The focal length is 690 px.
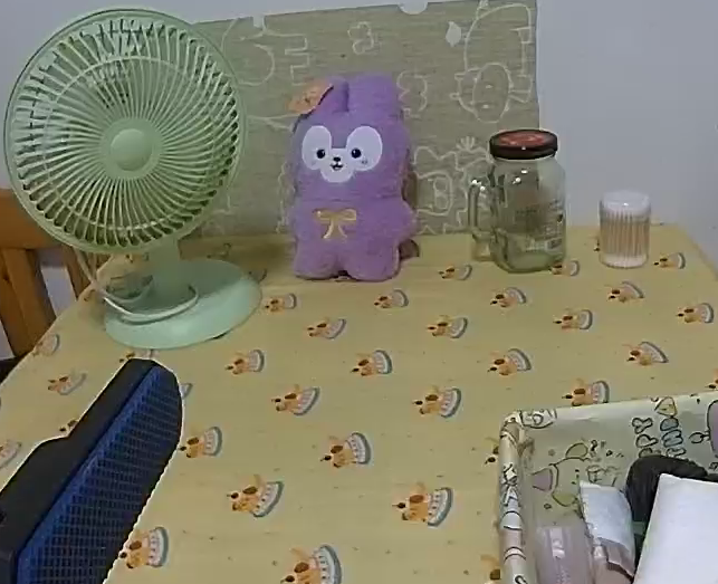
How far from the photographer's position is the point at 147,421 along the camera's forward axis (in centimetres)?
10.7

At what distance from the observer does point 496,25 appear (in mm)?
716

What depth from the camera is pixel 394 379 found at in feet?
1.90

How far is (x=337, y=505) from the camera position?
17.84 inches

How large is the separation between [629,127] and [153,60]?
53.8 centimetres

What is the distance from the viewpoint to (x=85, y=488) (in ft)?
0.29

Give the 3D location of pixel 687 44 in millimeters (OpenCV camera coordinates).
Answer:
(378, -280, 693)

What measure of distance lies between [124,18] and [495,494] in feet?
1.48

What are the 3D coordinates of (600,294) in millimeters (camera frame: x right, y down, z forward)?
(237, 6, 653)

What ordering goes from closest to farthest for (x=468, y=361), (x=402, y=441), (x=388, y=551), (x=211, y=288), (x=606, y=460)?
(x=606, y=460) → (x=388, y=551) → (x=402, y=441) → (x=468, y=361) → (x=211, y=288)

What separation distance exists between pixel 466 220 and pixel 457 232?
1.9cm

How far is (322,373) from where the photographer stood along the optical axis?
59.8 cm

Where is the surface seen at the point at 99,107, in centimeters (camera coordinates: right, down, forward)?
(-21.7, -14.2, 52.4)

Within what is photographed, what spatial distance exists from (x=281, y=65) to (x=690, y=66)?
0.48m

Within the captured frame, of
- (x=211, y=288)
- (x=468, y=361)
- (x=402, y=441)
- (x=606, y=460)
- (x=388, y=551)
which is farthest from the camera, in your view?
(x=211, y=288)

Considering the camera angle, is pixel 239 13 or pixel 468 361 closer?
pixel 468 361

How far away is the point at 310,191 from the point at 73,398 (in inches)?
12.97

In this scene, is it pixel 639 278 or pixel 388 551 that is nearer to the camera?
pixel 388 551

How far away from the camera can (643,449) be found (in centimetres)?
35.3

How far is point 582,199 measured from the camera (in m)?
0.80

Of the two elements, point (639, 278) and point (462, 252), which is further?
point (462, 252)

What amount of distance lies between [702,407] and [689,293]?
325 millimetres

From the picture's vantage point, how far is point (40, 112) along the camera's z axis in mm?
510
